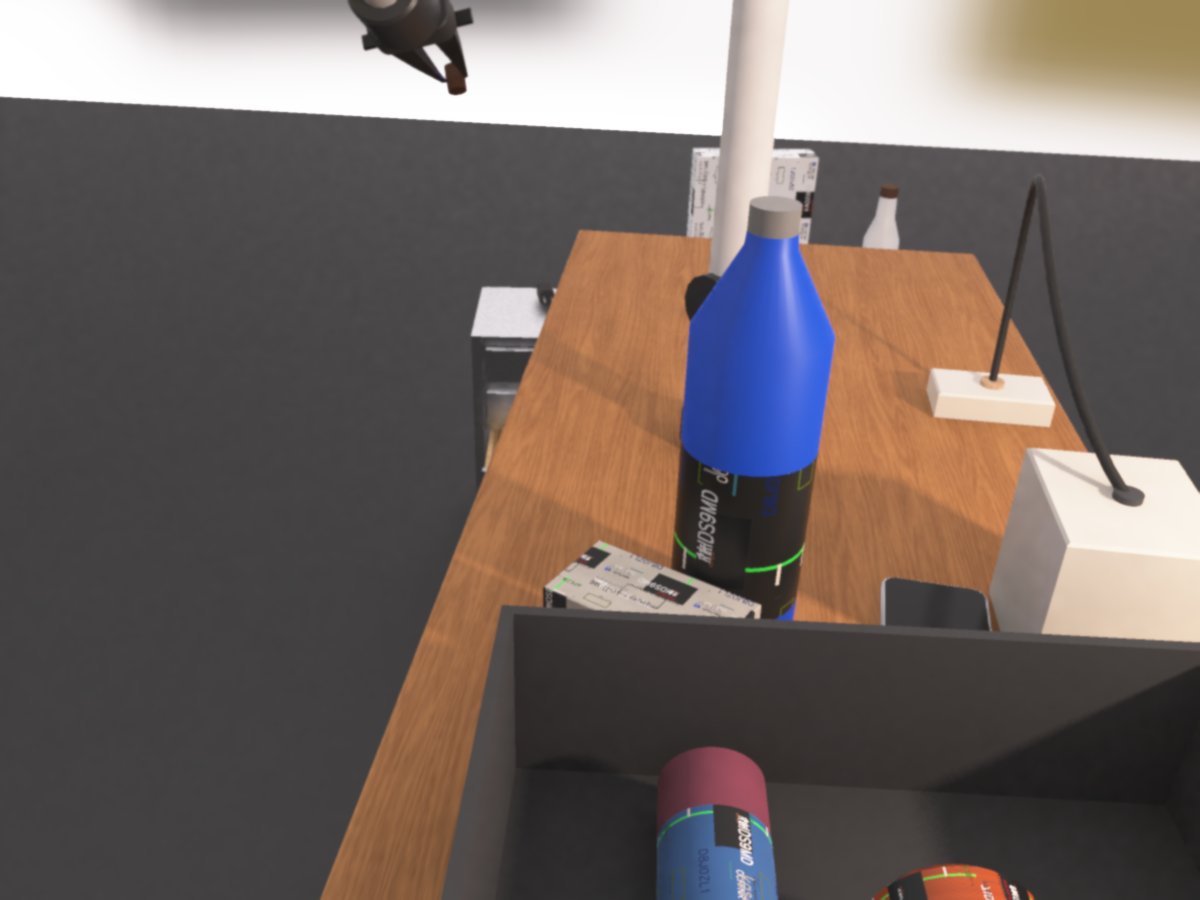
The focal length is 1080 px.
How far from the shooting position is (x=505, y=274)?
10.552ft

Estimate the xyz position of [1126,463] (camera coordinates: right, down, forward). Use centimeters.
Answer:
(35.9, 0.9, 73.6)

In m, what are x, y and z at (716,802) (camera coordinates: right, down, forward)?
(0.060, 0.181, 0.552)

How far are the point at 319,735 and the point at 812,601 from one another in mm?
1002

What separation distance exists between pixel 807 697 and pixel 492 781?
18.9cm

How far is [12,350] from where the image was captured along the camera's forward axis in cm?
266.5

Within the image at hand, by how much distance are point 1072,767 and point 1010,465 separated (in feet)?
1.35

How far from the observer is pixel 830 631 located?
585 mm

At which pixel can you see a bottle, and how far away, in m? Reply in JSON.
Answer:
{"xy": [753, 417], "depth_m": 0.636}

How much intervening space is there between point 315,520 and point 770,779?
1.55 m

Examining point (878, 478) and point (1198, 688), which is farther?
point (878, 478)

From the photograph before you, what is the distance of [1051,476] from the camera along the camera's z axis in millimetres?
718

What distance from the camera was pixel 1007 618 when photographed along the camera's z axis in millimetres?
761

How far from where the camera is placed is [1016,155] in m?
4.62

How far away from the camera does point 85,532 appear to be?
2.00 meters

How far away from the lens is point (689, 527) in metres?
0.70

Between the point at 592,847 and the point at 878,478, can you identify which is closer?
the point at 592,847

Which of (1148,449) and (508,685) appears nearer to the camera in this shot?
(508,685)
